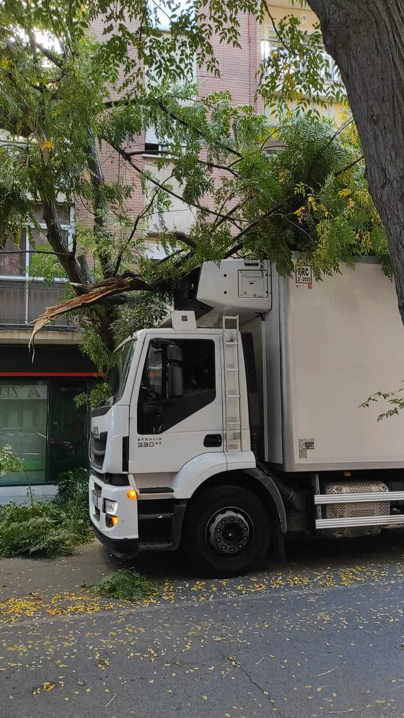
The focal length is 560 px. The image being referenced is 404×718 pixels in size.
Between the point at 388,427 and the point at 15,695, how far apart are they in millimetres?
4787

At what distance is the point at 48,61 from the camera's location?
925cm

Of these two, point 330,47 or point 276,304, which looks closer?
point 330,47

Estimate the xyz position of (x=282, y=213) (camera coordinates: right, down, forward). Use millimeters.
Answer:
(975, -1767, 6830)

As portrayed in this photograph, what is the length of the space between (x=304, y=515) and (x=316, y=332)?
2.17 metres

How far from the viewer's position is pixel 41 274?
986 cm

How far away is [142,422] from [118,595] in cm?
180

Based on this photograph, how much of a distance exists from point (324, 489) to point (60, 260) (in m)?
5.16

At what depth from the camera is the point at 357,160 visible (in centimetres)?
640

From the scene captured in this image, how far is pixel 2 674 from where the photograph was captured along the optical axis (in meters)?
4.02

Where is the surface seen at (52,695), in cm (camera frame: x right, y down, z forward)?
(-100, 224, 372)

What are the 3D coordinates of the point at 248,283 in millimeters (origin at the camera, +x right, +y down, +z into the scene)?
(549, -901, 6731)

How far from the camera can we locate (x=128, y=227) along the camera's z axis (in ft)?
29.3

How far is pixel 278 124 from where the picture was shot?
8.64 metres

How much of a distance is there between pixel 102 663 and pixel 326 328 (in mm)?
4213

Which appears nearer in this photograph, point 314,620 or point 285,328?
point 314,620

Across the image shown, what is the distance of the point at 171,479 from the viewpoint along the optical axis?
20.5 ft

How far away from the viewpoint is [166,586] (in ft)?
20.1

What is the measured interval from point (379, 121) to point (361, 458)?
4.39 m

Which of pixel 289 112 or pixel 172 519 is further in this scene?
pixel 289 112

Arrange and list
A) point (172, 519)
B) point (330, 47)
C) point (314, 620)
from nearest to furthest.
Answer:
point (330, 47), point (314, 620), point (172, 519)

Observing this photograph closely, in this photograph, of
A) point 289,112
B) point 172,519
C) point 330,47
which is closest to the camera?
point 330,47

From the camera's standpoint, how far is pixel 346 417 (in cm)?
656
